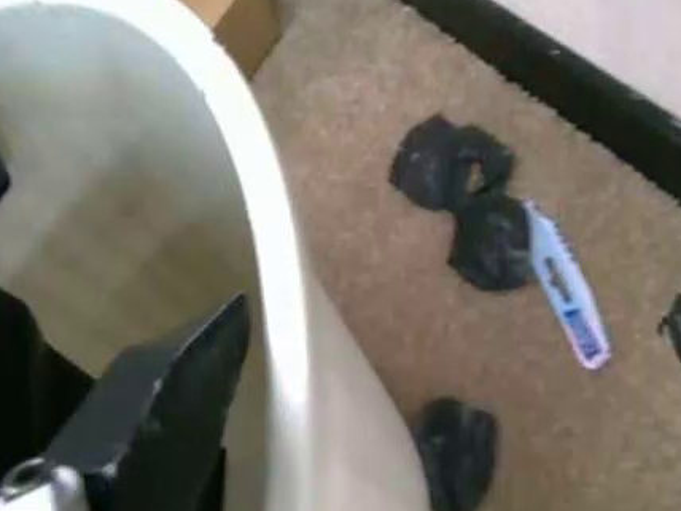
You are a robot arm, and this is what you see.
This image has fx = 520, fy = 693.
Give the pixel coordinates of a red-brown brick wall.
red-brown brick wall not visible
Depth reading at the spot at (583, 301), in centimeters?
34.7 centimeters
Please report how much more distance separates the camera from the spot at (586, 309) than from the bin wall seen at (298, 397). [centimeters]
23.9 centimeters
